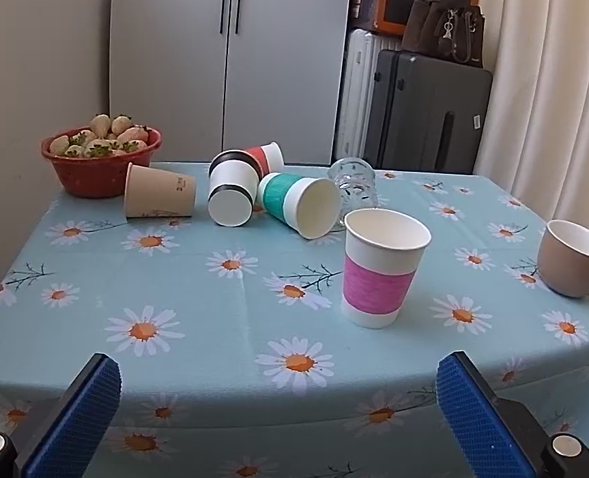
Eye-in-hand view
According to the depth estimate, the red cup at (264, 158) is 0.588 metres from the camera.
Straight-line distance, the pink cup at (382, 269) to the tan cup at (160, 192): 0.289 metres.
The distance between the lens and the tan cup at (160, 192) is 0.489 metres.
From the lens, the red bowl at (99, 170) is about 0.509 metres away.
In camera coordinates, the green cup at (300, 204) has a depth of 0.479 metres.
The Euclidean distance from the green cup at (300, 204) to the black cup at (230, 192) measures 0.085 metres.
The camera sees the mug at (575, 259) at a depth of 0.412 metres.
